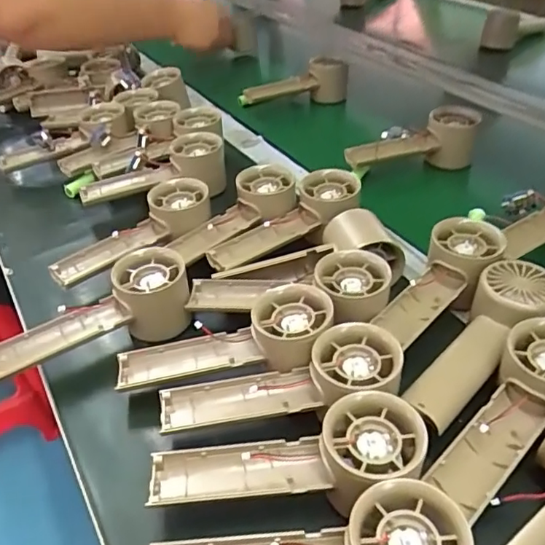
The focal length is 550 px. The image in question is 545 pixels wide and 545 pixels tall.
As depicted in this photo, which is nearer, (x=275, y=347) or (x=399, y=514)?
(x=399, y=514)

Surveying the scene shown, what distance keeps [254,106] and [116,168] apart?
27.7 cm

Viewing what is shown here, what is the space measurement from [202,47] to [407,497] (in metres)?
0.823

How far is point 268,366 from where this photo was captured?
38.4 cm

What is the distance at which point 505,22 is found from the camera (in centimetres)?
94.9

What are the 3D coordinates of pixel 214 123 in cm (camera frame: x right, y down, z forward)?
(-6.9, -17.8, 66.2)

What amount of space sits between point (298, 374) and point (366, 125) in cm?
64.3

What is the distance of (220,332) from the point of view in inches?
16.24

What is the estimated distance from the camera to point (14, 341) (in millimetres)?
412

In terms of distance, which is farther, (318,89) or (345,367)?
(318,89)

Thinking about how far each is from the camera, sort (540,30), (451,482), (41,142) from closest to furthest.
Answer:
(451,482) < (41,142) < (540,30)

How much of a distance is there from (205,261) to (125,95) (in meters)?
0.351

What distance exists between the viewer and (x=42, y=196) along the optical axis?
0.649 meters

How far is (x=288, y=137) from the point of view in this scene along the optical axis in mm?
893

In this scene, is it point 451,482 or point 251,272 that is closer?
point 451,482

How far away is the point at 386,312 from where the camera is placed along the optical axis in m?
0.414

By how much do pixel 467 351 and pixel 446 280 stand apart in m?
0.078

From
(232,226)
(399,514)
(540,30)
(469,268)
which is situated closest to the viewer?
(399,514)

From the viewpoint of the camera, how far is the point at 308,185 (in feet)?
1.720

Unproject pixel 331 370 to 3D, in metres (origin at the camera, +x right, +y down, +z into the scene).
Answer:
(0.037, 0.062, 0.352)

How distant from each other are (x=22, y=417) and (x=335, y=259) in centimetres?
100.1

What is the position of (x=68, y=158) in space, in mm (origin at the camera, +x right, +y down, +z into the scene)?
(-238, -133, 645)

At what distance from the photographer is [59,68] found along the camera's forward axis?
0.830 metres
